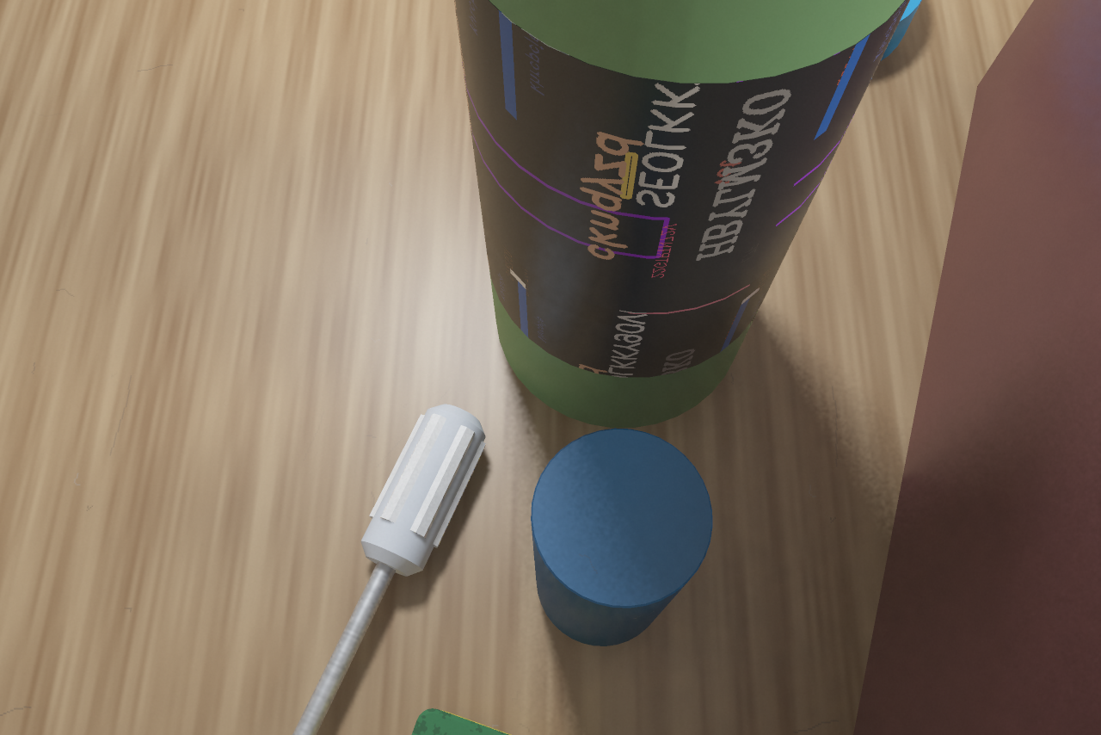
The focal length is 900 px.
Input: What is the distance between the camera and the screwdriver at (404, 528)?
A: 233 mm B: 141 mm
Output: A
Input: So how far away from us is the cylinder at (617, 533) in this picture?
A: 174 mm B: 96 mm
Output: A
Input: Determine whether the point at (890, 701) is positioned at a distance of less than 300 mm from the camera.
A: No B: Yes
Output: B
Input: Of the point at (1079, 713) and the point at (913, 392), which lies nearer to the camera?
A: the point at (913, 392) B: the point at (1079, 713)
Output: B
